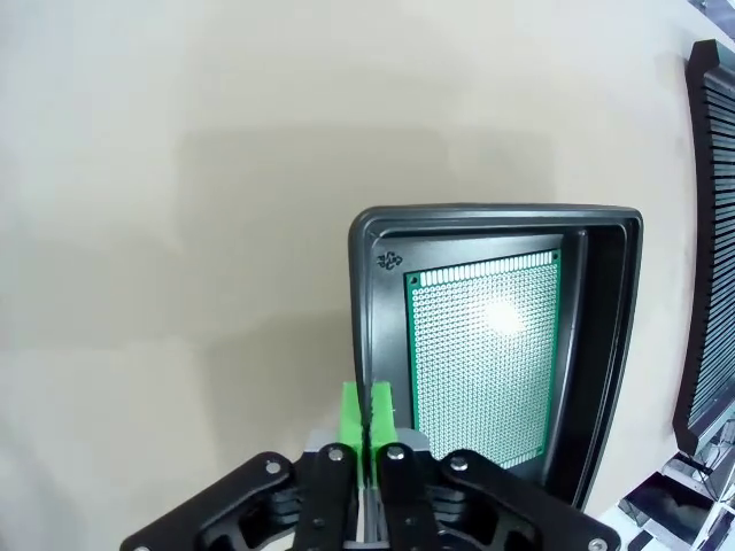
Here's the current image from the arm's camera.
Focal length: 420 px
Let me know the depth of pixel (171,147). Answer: 16.7 centimeters.
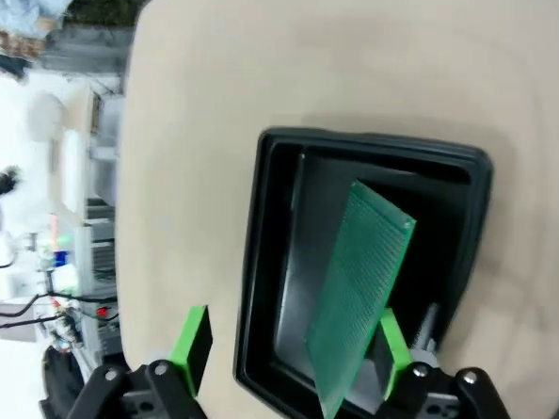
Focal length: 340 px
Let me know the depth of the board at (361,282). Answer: 15.7 centimeters.
